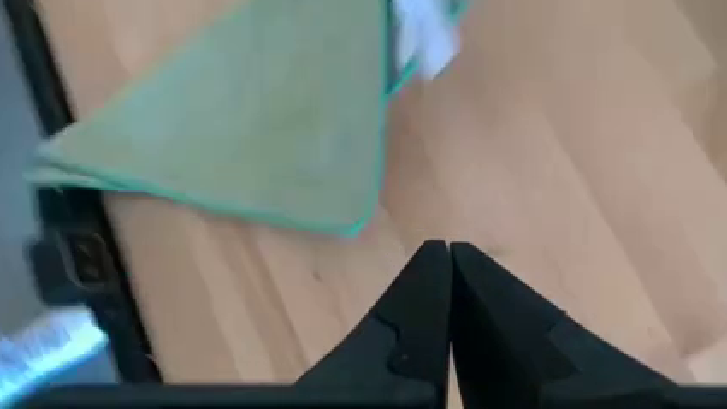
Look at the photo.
Compute the depth of the spot at pixel (423, 353) in camera coordinates. A rough figure will do. -> The spot at pixel (423, 353) sits about 6 cm away.
Compute the depth of the spot at pixel (12, 276) in camera coordinates. A rough figure will do. -> The spot at pixel (12, 276) sits about 132 cm away.
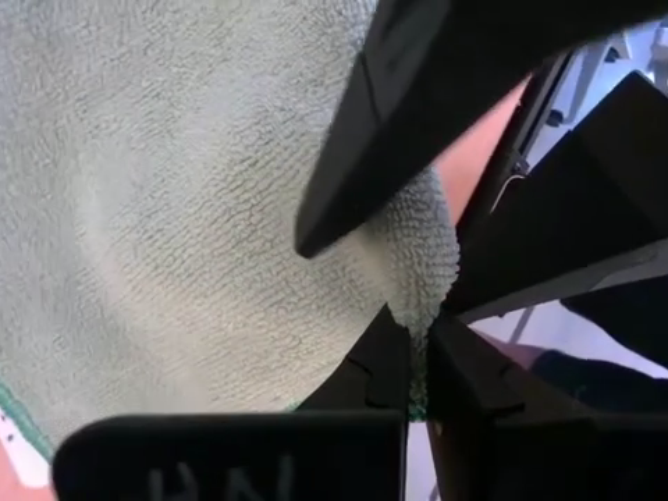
Compute the depth of the spot at pixel (611, 177) in camera coordinates. A rough figure will do. -> The spot at pixel (611, 177) sits about 11 cm away.
Compute the depth of the spot at pixel (142, 327) in camera coordinates. A rough figure will do. -> The spot at pixel (142, 327) sits about 16 cm away.
